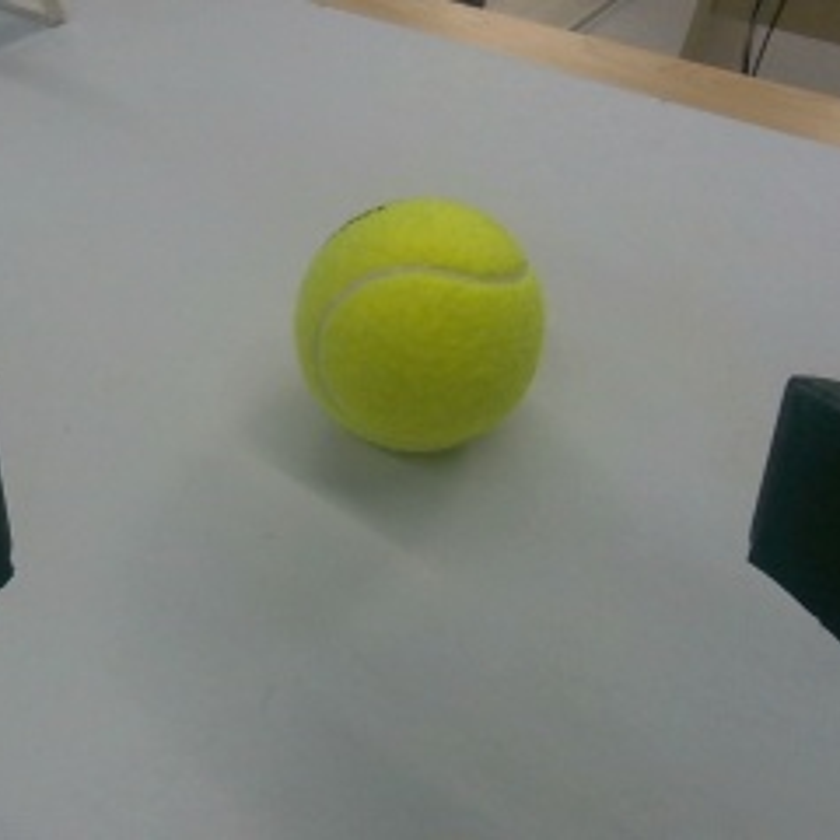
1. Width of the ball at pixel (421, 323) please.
Width-wise, the ball at pixel (421, 323) comes in at 6.1 cm.
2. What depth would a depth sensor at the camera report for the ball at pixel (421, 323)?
The ball at pixel (421, 323) appears at a camera distance of 17.4 cm.
